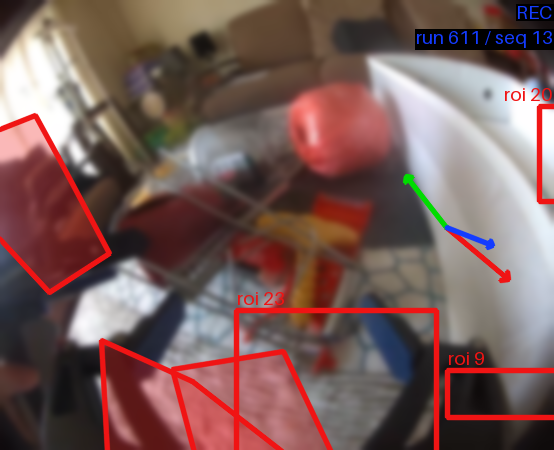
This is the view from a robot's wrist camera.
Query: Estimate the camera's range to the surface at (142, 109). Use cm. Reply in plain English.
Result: The surface at (142, 109) is at a depth of 127.7 cm.
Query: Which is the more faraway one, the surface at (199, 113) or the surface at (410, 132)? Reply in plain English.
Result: Out of the surface at (199, 113) and the surface at (410, 132), the one further from the camera is the surface at (199, 113).
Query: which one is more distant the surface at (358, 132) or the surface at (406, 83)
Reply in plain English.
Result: Ranking the surface at (358, 132) and the surface at (406, 83) by depth, the farther comes out as the surface at (358, 132).
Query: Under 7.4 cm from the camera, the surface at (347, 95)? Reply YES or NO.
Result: NO.
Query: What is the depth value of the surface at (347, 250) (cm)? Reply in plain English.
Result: The camera sees the surface at (347, 250) at a depth of 15.0 cm.
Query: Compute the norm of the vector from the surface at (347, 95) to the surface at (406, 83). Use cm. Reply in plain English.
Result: A string stretched from the surface at (347, 95) to the surface at (406, 83) would measure 5.7 cm.
